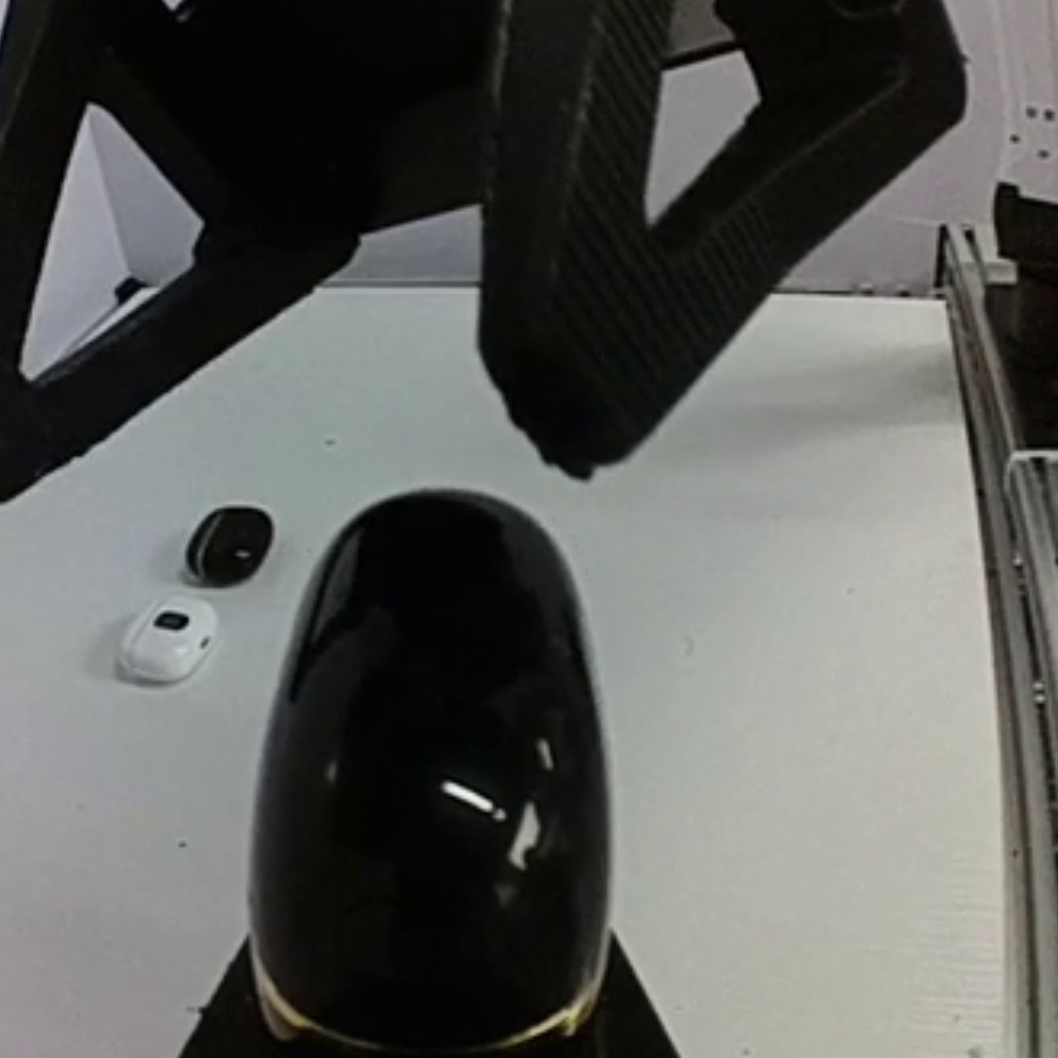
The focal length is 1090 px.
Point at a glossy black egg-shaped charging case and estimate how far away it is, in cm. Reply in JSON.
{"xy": [417, 813], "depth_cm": 6.9}
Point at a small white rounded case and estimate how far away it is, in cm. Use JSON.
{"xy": [167, 640], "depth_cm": 53.7}
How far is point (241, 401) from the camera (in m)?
0.78
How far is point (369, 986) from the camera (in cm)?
6.3
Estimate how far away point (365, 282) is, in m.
0.95
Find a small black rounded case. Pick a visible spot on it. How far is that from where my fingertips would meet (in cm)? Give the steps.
Where the fingertips would meet: pixel (430, 967), depth ~ 9.3 cm
Small black rounded case: pixel (231, 544), depth ~ 60.2 cm
Ahead = object depth - fingertip depth = 60.2 - 9.3 = 50.9 cm
Right of the fingertips ~ -11.3 cm
Down from the fingertips ~ 2.6 cm
Total distance = sqrt(ahead**2 + right**2 + down**2) = sqrt(50.9**2 + (-11.3)**2 + 2.6**2) = 52.2 cm
